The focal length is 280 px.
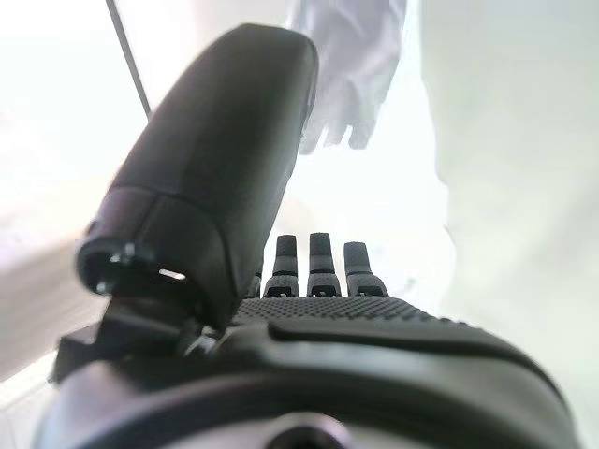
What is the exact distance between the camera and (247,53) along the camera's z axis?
0.238ft

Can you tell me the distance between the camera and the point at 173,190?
0.052 meters

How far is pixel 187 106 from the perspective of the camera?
0.062 meters

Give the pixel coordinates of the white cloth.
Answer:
[349,75]

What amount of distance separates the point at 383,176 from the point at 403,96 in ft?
0.303

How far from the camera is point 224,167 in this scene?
0.186 feet

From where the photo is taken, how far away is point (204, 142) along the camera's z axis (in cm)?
5.7

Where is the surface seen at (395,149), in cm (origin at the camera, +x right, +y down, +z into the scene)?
(13.5, -8.3, 32.3)

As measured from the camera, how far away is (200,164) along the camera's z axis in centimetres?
5.5

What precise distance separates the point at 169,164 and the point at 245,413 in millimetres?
46

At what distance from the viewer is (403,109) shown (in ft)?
0.971

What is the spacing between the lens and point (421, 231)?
356mm

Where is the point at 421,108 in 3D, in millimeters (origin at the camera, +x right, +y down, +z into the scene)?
(146, -114, 287)
